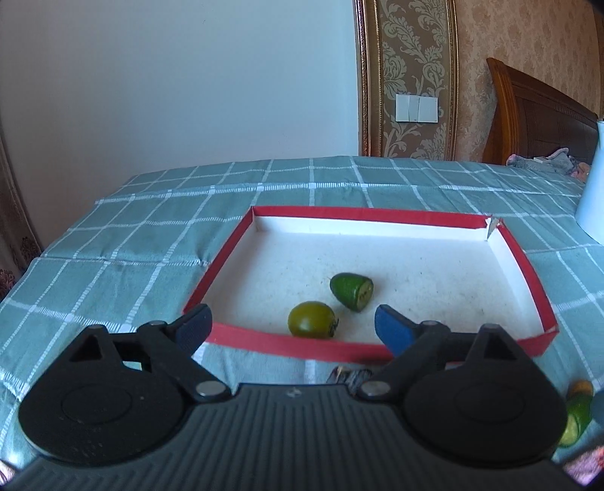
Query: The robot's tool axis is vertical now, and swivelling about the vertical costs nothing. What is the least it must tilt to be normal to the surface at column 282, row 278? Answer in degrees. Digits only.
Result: 2
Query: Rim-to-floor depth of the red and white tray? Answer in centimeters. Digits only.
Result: 3.1
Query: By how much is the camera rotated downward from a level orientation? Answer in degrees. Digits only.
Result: 34
